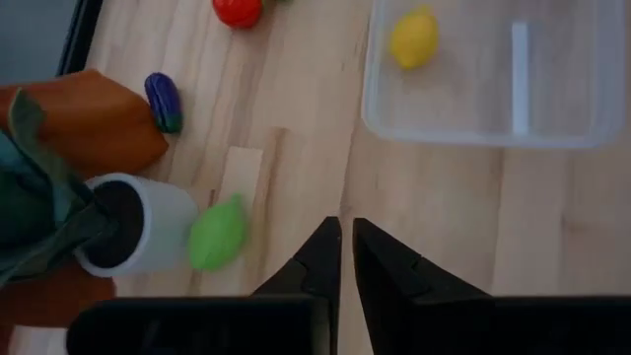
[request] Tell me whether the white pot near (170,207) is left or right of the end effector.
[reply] Going by the photo, left.
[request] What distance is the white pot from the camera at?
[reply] It's roughly 0.312 m from the lens.
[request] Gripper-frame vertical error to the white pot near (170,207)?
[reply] Move the gripper 0.076 m down.
